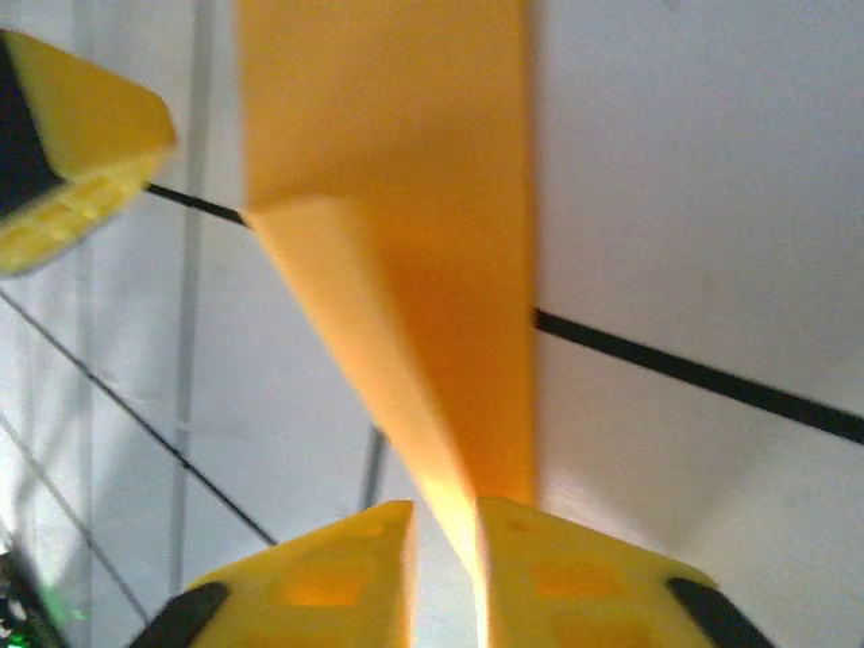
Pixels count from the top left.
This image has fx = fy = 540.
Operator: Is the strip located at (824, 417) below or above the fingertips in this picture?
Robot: above
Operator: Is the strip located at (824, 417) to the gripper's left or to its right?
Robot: right
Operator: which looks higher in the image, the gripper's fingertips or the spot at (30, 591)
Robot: the gripper's fingertips
